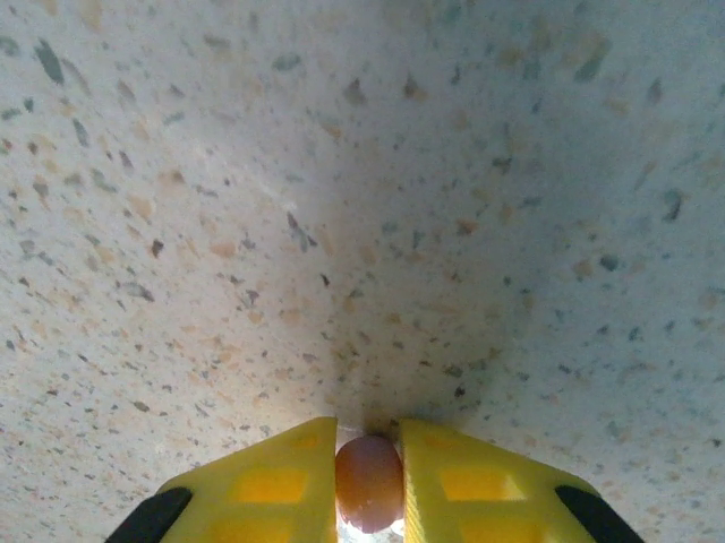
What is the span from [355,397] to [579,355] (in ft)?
0.137

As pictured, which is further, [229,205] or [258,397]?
[258,397]

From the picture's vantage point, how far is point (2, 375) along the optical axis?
0.342 feet

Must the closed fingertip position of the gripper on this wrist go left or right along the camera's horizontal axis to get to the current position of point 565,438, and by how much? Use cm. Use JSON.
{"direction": "right", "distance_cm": 3.8}

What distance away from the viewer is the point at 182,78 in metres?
0.058

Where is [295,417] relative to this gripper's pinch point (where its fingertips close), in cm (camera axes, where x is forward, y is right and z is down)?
(0.2, -1.6, -0.4)

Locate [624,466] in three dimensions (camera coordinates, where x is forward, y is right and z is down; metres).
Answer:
(0.087, 0.052, 0.038)

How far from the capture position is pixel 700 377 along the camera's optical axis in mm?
72

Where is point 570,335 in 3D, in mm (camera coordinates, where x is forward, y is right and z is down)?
(71, 33, 10)

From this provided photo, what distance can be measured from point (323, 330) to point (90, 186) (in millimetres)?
44

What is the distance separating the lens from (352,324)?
0.253ft

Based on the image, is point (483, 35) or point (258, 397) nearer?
point (483, 35)

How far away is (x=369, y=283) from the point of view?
72 mm

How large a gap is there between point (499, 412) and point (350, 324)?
3.4 cm

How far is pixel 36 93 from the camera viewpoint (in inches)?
2.44

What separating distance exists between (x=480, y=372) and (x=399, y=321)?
0.018m

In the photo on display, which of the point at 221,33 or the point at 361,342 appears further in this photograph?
the point at 361,342

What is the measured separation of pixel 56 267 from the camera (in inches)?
3.19

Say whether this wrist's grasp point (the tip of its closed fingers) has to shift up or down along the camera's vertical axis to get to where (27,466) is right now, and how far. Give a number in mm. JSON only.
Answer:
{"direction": "down", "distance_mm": 22}

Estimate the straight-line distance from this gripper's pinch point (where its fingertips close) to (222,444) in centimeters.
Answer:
3.8

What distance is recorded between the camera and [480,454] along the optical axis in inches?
2.85

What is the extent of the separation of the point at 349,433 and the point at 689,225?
0.072 meters

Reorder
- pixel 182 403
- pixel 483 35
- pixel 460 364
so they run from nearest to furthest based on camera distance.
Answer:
pixel 483 35, pixel 460 364, pixel 182 403

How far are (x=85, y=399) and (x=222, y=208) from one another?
70mm

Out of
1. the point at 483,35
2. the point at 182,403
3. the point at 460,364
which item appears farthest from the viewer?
the point at 182,403

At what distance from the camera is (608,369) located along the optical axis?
74 millimetres

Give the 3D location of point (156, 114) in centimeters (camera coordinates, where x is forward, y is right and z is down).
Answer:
(6.1, -2.9, -2.2)
